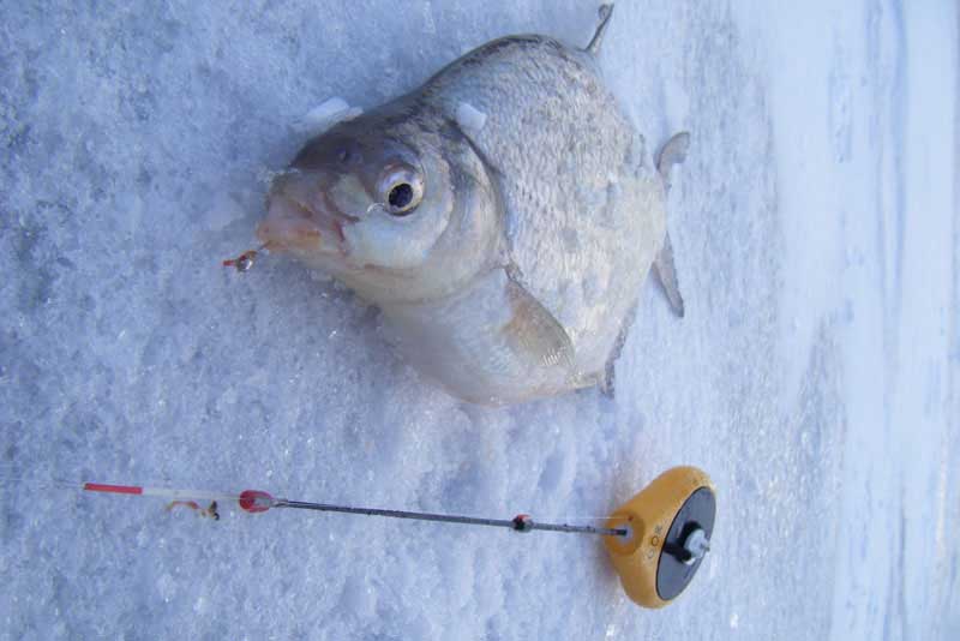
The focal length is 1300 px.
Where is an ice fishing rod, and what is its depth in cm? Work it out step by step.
Position in the image: (629, 529)
Edges: (5, 481), (711, 534)
Size in pixels = sqrt((711 - 5)**2 + (534 - 481)**2) = 708 px
Real size ~ 23.0 cm
Depth = focal length * real size / size in pixels = 1300 * 23.0 / 708 = 42.2 cm
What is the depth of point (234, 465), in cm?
31.3
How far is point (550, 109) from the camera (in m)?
0.349
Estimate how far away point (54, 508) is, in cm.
28.2
